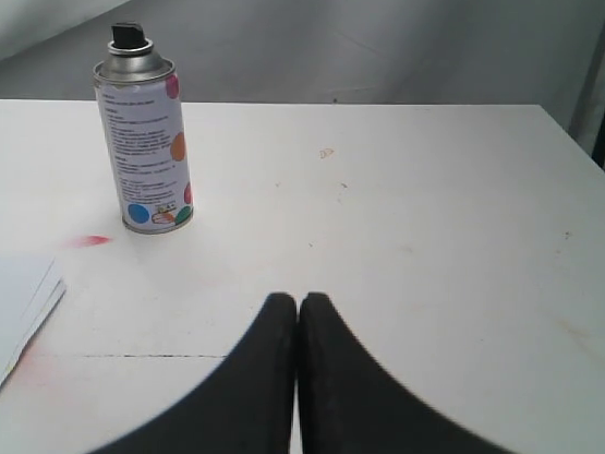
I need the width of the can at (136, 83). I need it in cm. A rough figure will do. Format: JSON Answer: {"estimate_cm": 5}
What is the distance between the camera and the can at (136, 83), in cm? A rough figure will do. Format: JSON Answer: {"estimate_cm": 36}
